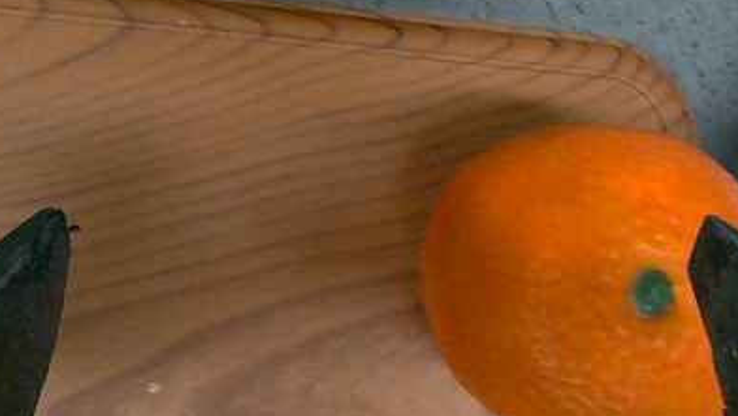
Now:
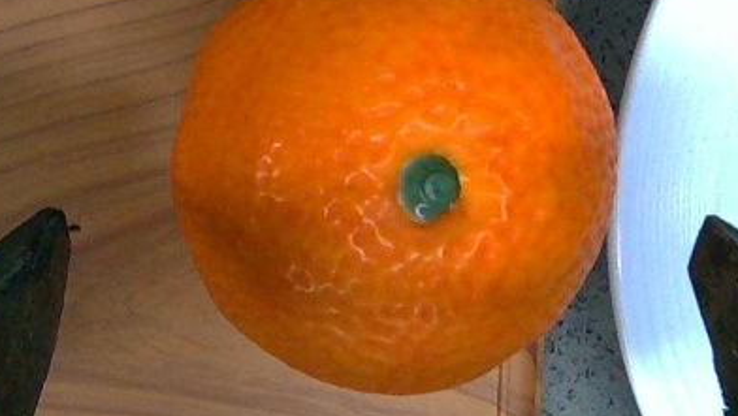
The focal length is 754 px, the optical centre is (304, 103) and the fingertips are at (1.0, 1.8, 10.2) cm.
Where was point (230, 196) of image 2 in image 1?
[506, 291]
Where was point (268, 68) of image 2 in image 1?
[533, 201]
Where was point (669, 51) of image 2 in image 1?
out of view
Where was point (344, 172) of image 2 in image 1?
[592, 277]
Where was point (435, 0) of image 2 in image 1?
[651, 160]
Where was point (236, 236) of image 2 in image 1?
[506, 321]
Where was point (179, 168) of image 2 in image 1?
[454, 271]
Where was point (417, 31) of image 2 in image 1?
[641, 180]
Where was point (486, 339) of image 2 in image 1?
[693, 413]
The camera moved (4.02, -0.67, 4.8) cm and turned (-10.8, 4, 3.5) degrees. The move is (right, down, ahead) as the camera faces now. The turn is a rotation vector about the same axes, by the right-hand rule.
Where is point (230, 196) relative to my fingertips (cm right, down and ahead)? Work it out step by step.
Match in image 1: (506, 291)
Lens distortion: small
Corrected for the turn = (506, 291) rotated by (10.8, -4, -3.5) degrees = (452, 133)
Disparity in x = 452 - 230 = 222 px
Pixels from centre = 452 - 304 = 148 px
Depth = (focal length * move right - pixels from centre * move ahead) / disparity = (754 * 4.02 - 148 * 4.8) / 222 = (3031.08 - 710.4) / 222 = 2320.68 / 222 = 10.5 cm
Right of the camera = (x - centre x) * depth / focal length = (230 - 304) * 10.5 / 754 = -1.0 cm
Down from the camera = (y - centre y) * depth / focal length = (196 - 103) * 10.5 / 754 = 1.3 cm
From the fingertips = (right, down, depth) - fingertips = (-1.0, 1.3, 10.5) - (1.0, 1.8, 10.2) = (-2.0, -0.5, 0.3) cm
Would closing now pinch that exact spot? maybe
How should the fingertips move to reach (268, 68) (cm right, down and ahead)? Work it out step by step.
Match in image 1: (533, 201)
Lens distortion: small
Corrected for the turn = (533, 201) rotated by (10.8, -4, -3.5) degrees = (477, 46)
Disparity in x = 477 - 268 = 209 px
Pixels from centre = 477 - 304 = 173 px
Depth = (focal length * move right - pixels from centre * move ahead) / disparity = (754 * 4.02 - 173 * 4.8) / 209 = (3031.08 - 830.4) / 209 = 2200.68 / 209 = 10.5 cm
Right of the camera = (x - centre x) * depth / focal length = (268 - 304) * 10.5 / 754 = -0.5 cm
Down from the camera = (y - centre y) * depth / focal length = (68 - 103) * 10.5 / 754 = -0.5 cm
From the fingertips = (right, down, depth) - fingertips = (-0.5, -0.5, 10.5) - (1.0, 1.8, 10.2) = (-1.5, -2.3, 0.3) cm
Would closing now pinch that exact spot? no
